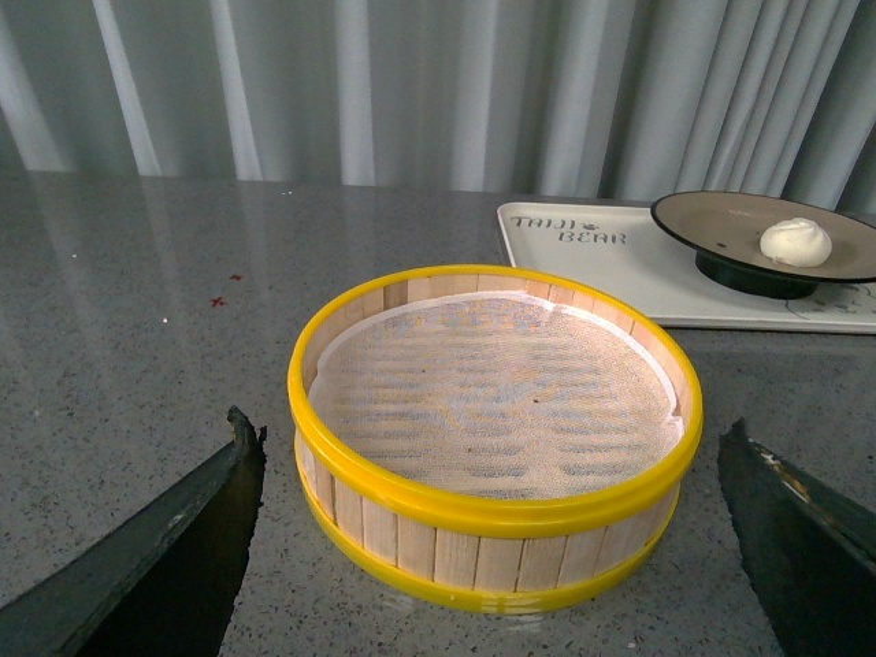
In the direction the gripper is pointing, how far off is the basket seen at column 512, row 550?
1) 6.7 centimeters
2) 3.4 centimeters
1
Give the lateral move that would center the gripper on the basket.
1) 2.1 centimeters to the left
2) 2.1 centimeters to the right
2
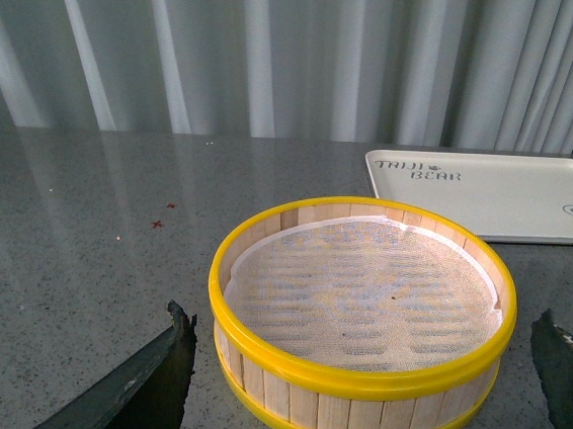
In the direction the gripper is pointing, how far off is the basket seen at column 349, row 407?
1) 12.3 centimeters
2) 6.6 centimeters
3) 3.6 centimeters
2
